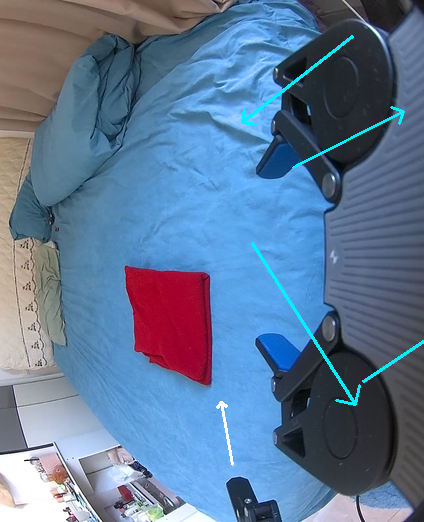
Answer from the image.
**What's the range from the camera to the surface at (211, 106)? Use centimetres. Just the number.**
35.0

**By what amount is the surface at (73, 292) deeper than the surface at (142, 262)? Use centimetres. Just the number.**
55.5

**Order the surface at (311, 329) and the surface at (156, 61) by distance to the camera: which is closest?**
surface at (311, 329)

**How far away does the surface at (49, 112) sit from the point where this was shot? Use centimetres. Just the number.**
105.1

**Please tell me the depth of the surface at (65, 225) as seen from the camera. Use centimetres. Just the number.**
113.5

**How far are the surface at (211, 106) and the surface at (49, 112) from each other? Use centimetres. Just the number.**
135.3

